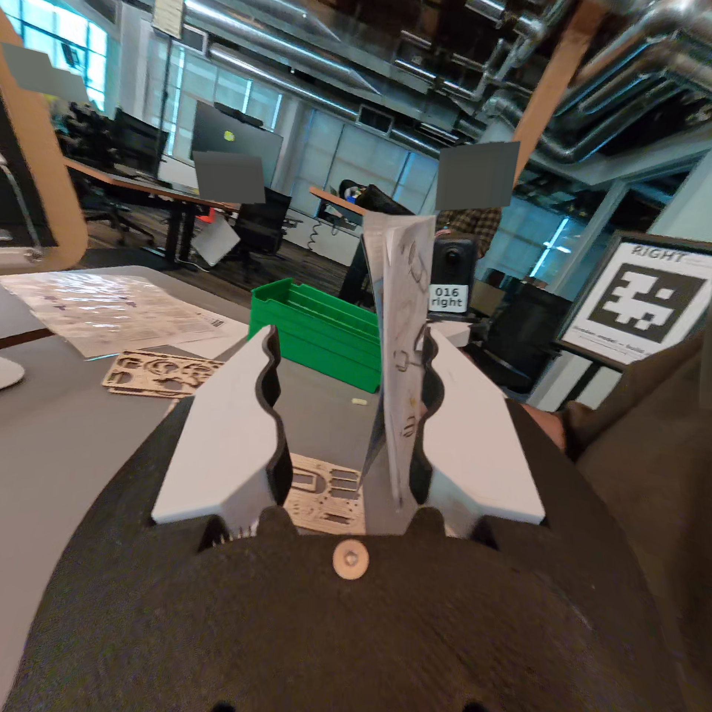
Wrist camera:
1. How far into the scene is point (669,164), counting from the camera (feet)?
About 8.5 ft
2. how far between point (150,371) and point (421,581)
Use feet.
About 1.5 ft
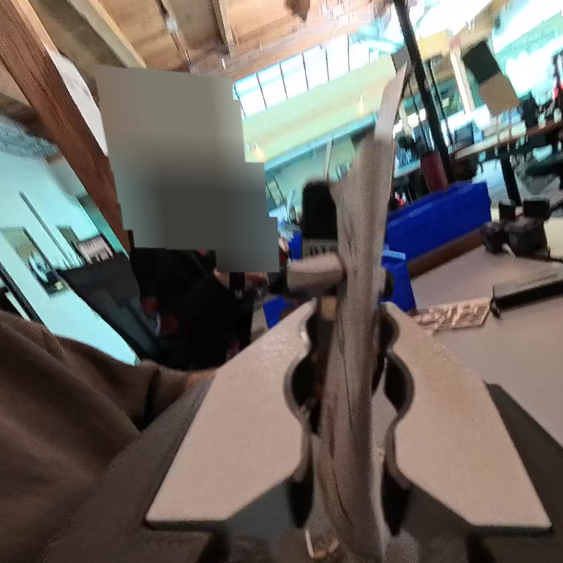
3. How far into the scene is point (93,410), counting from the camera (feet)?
About 1.2 ft
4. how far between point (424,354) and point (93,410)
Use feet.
About 1.1 ft
